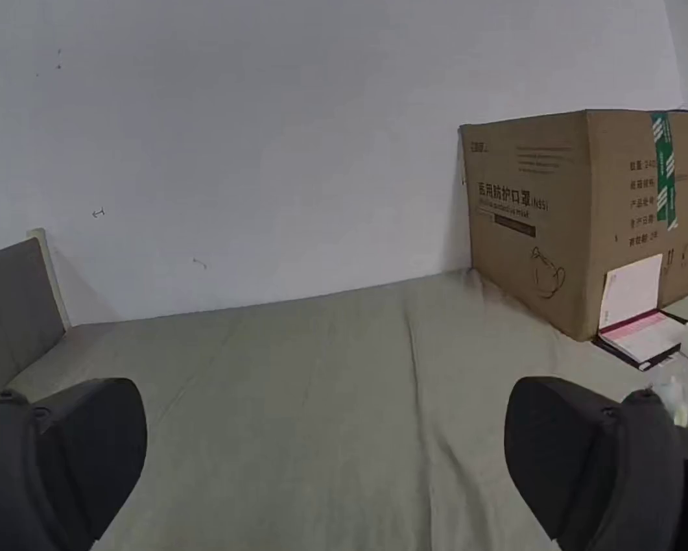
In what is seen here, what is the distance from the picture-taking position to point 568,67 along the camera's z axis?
1035 millimetres

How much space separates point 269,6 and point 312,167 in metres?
0.534

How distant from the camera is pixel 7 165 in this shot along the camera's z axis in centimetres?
91.4

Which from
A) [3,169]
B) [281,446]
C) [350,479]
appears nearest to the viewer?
[350,479]

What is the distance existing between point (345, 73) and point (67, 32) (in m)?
0.985

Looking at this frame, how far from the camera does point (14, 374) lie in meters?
0.758

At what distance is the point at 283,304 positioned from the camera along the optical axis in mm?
1159

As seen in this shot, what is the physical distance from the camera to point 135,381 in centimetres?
76.7

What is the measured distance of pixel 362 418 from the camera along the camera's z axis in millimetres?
618

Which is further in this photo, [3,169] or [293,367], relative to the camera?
[3,169]

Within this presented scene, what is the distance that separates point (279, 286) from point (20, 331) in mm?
854

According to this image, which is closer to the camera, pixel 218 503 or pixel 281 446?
pixel 218 503

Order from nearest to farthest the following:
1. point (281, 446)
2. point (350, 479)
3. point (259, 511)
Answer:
point (259, 511) < point (350, 479) < point (281, 446)

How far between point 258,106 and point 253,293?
593 mm

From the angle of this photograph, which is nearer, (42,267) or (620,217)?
(620,217)

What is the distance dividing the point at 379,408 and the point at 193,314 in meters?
0.758

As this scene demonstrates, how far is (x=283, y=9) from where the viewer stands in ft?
2.984

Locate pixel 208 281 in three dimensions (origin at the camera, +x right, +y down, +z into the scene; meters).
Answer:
(-0.439, 0.027, 1.148)

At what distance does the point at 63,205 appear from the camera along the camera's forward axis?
0.998m

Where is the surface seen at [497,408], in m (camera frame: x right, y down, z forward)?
(0.262, 0.234, 0.582)

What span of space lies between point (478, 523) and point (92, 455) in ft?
1.556

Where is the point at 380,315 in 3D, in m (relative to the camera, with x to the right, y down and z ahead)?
(0.100, 0.109, 1.001)

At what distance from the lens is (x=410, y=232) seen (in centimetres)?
118.8
